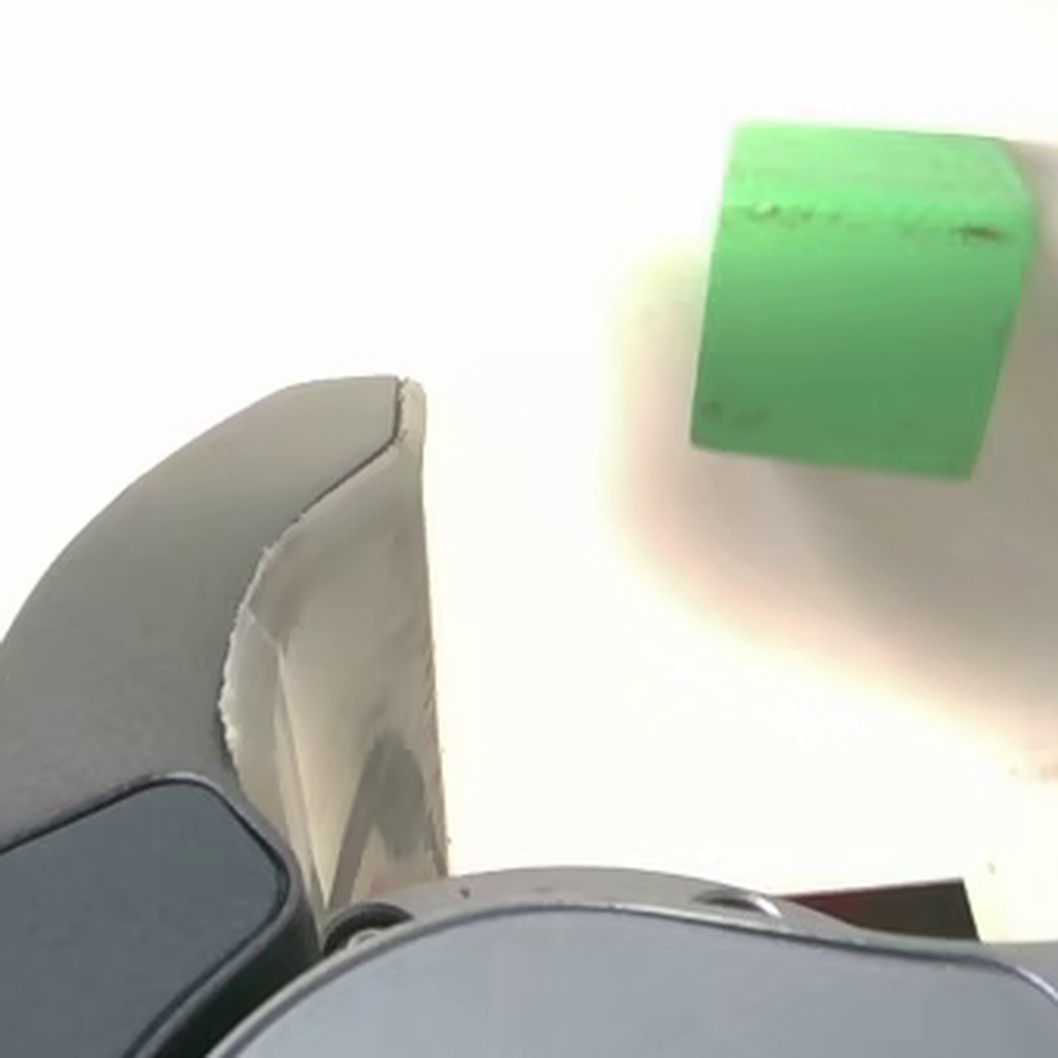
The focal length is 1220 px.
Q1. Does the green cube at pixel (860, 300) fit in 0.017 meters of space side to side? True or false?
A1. False.

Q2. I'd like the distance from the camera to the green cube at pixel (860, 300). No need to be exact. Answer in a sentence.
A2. From the lens, the green cube at pixel (860, 300) is about 16 centimeters away.

